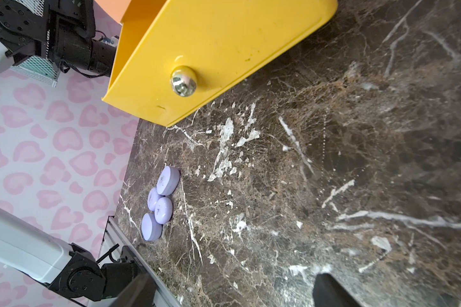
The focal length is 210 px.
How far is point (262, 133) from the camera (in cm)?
29.3
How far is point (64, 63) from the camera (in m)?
0.395
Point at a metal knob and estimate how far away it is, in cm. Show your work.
Pixel: (182, 76)
Opposite edges: (170, 81), (196, 81)
Size in the image = 196 − 170 = 26 px
Actual size ≈ 2.1 cm
Distance = focal length × actual size ÷ size in the image = 210 × 2.1 ÷ 26 = 17.0 cm
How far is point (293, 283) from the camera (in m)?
0.219
